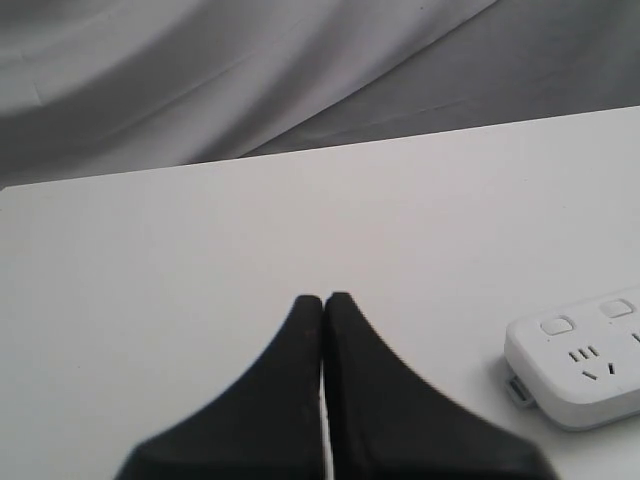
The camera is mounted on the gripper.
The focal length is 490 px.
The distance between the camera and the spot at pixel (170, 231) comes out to 53.6 centimetres.
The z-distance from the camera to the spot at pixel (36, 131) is 103.6 centimetres.
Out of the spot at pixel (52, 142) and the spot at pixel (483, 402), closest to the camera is the spot at pixel (483, 402).
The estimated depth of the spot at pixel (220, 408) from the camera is 7.0 centimetres.
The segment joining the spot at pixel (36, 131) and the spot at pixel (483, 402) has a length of 104.7 centimetres.
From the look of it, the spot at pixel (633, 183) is 47.8 centimetres from the camera.
